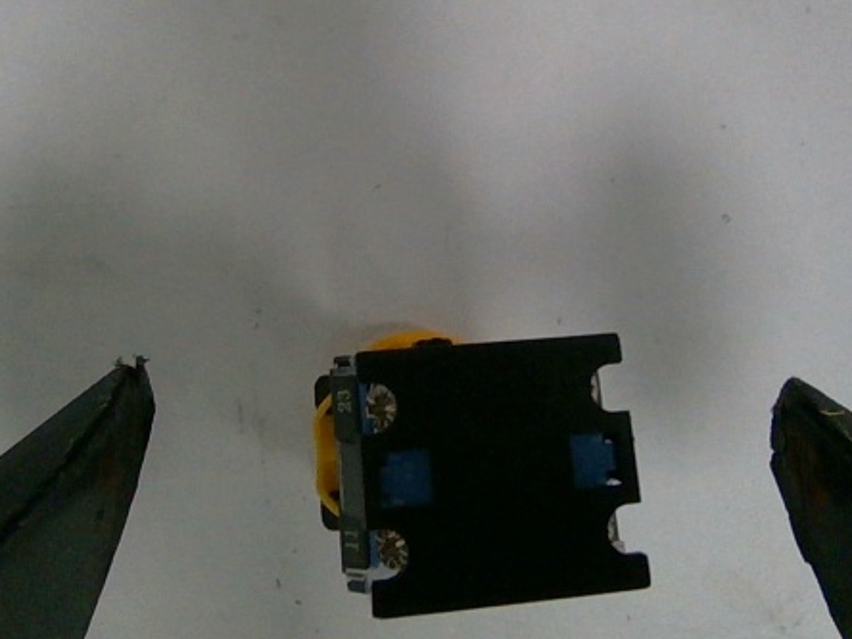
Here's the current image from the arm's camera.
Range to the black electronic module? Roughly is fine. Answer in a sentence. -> The z-distance from the camera to the black electronic module is 9 centimeters.
